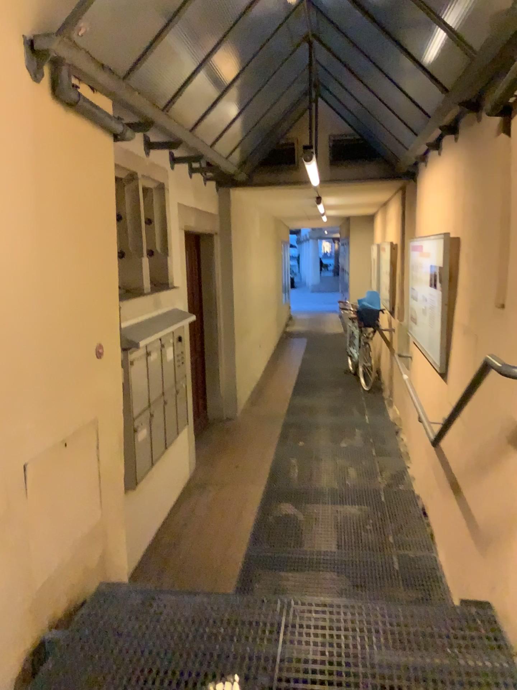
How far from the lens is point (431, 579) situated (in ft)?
10.8

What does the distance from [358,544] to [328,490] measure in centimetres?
82

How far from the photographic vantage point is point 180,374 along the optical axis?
447 centimetres

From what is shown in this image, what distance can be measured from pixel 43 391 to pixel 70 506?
558 millimetres

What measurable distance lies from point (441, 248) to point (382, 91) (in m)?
1.14

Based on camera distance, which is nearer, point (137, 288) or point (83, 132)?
point (83, 132)

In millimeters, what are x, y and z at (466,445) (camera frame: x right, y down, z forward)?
(1073, 552, 2939)

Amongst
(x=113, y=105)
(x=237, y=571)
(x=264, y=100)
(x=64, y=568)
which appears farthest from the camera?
(x=264, y=100)

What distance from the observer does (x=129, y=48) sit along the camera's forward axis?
2.38m

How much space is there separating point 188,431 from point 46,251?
9.61ft

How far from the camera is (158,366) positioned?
380 centimetres

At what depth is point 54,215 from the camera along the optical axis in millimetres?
2193

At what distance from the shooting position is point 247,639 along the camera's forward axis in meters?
2.14

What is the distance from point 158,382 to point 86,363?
1.32 m

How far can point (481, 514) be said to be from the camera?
2680mm

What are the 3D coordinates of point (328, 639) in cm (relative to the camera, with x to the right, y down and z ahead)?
(26, 111, 211)

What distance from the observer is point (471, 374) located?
2.84 metres

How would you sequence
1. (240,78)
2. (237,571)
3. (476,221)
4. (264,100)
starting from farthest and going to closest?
1. (264,100)
2. (240,78)
3. (237,571)
4. (476,221)

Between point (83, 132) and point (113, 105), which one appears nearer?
point (83, 132)

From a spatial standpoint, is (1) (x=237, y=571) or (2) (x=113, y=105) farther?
(1) (x=237, y=571)

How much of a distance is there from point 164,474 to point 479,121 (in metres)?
3.01

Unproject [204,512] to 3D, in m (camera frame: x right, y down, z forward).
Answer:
(-0.39, 1.29, 4.20)

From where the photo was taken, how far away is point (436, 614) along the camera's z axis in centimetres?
221
